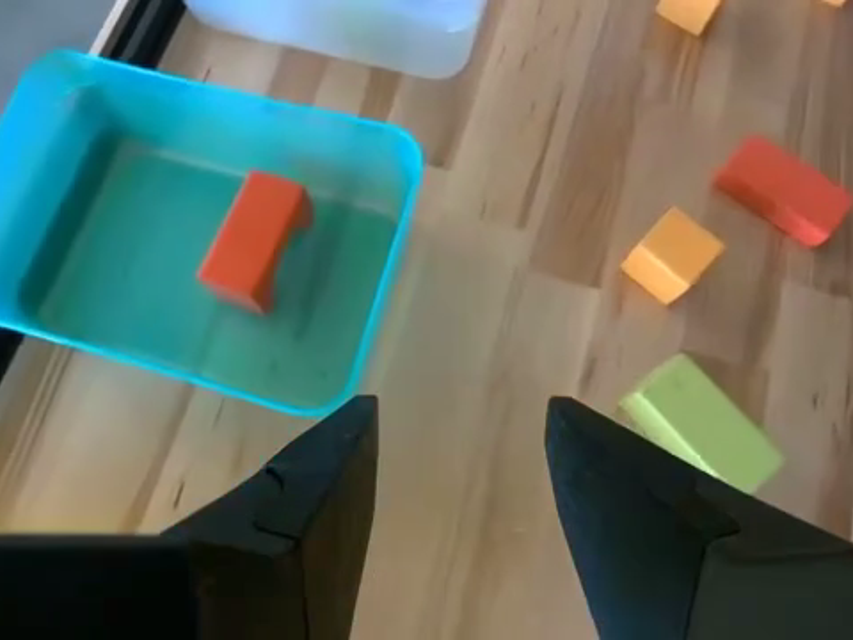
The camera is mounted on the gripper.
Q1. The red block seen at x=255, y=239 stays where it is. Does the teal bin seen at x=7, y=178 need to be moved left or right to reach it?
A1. Right.

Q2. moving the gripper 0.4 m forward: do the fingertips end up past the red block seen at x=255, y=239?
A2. Yes.

